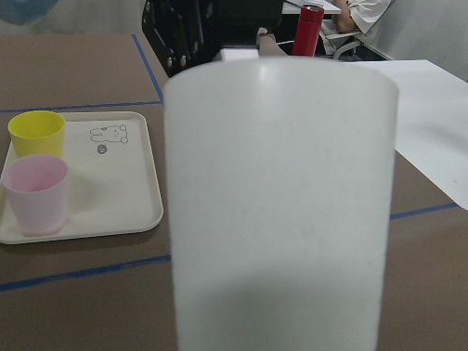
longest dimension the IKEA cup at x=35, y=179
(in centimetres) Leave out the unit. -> 10.0
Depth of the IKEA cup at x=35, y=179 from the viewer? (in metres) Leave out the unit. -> 0.561
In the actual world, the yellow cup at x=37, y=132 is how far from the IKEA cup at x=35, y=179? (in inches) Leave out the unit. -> 4.3
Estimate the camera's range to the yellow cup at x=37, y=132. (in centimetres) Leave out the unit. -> 64.6
